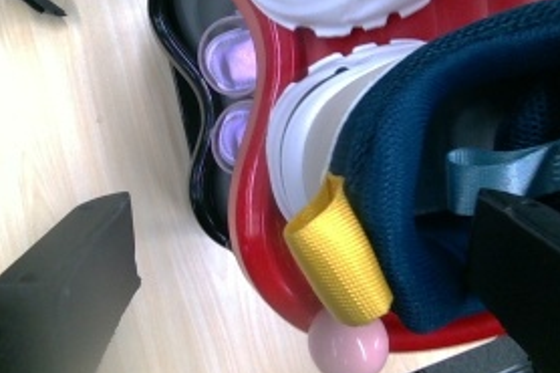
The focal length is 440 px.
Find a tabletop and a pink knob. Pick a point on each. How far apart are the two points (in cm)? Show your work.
Tabletop: at (107, 130), depth ≈ 46.6 cm
Pink knob: at (349, 345), depth ≈ 16.0 cm
Offset in the image plane ≈ 23.0 cm
Depth offset = 46.6 - 16.0 = 30.6 cm
Total distance = √(offset in the image plane² + depth offset²) = √(23.0² + 30.6²) = 38.3 cm
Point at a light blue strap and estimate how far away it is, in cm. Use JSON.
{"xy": [540, 164], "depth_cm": 12.4}
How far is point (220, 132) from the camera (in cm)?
35.6
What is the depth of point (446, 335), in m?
0.181
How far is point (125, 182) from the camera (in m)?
0.473
